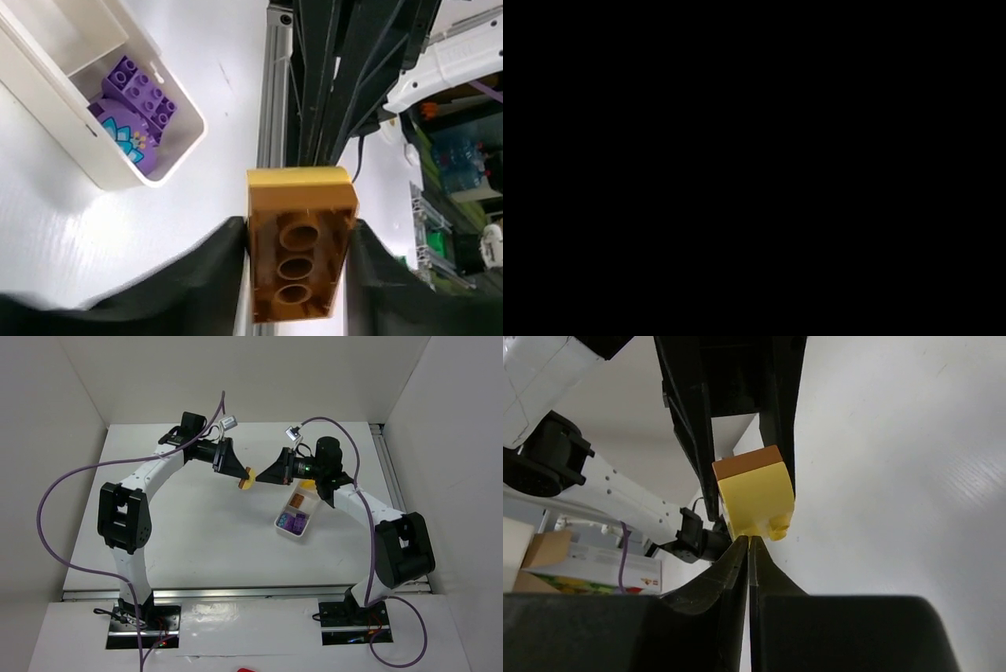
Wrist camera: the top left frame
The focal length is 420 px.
Quick one: lateral offset from the jaws to the orange brick located at (300,255) in cm?
0.5 centimetres to the right

